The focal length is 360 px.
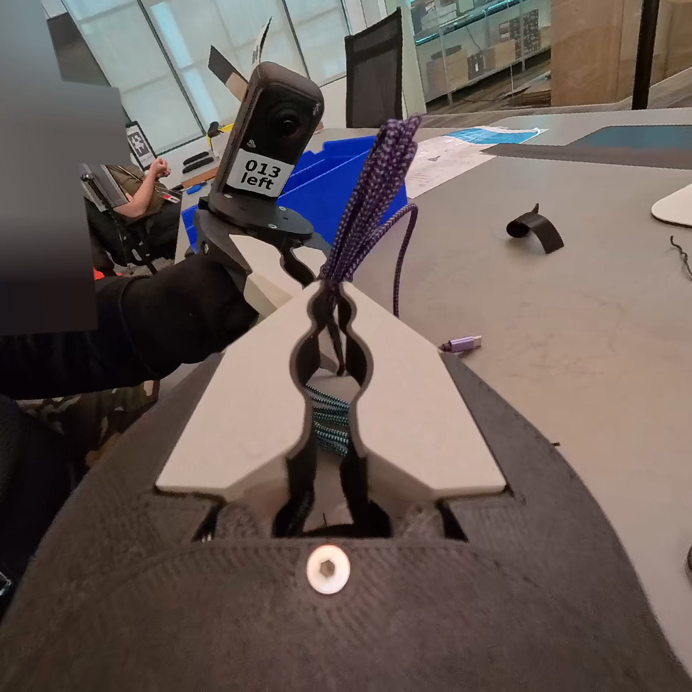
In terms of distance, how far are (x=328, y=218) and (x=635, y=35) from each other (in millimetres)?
3387

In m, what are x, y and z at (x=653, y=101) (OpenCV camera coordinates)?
(2.093, -1.676, 2.431)

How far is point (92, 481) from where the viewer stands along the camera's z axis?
0.211 feet

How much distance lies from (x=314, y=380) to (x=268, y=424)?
0.23 metres

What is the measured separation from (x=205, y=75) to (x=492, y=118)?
3.34m

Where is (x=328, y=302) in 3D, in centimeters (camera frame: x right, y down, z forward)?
(-0.7, -1.7, 13.6)

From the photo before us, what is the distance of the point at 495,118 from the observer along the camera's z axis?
3.38m

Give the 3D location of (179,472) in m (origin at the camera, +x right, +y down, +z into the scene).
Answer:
(-0.030, 0.023, 0.067)

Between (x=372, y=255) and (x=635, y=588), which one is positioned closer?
(x=635, y=588)

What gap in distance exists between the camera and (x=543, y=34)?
4464mm

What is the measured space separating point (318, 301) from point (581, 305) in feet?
0.79

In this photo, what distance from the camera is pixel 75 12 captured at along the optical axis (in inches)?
133.67

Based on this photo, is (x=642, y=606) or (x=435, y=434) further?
(x=435, y=434)

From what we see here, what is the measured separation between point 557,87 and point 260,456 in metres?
3.98

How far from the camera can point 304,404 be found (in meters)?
0.08

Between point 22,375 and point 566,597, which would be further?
point 22,375

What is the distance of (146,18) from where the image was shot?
11.892 ft

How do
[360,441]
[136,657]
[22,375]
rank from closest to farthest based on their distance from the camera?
[136,657], [360,441], [22,375]

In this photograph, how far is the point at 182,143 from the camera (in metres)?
4.30

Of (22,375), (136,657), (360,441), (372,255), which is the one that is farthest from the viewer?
(372,255)

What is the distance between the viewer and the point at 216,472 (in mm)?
67

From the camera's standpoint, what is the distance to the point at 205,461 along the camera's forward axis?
2.70 inches

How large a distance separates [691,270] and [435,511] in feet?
1.04
